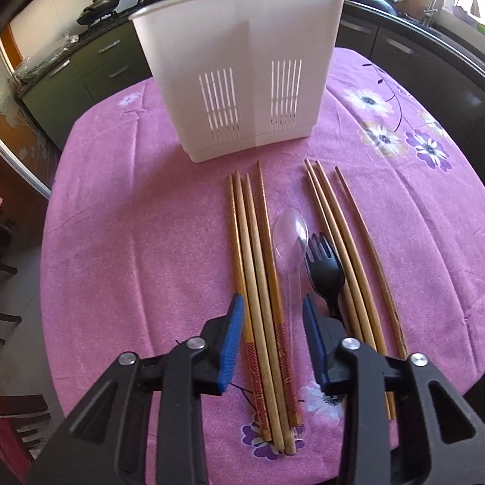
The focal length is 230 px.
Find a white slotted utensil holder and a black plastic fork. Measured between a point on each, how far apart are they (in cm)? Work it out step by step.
White slotted utensil holder: at (237, 75), depth ~ 13.1 cm
Black plastic fork: at (325, 272), depth ~ 16.4 cm
Difference in the image plane ~ 15.6 cm
Depth difference = 16.4 - 13.1 = 3.3 cm
Distance = sqrt(difference in the image plane**2 + depth difference**2) = sqrt(15.6**2 + 3.3**2) = 15.9 cm
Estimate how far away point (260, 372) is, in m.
0.14
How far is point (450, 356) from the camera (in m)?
0.14
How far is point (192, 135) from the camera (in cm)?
17.2
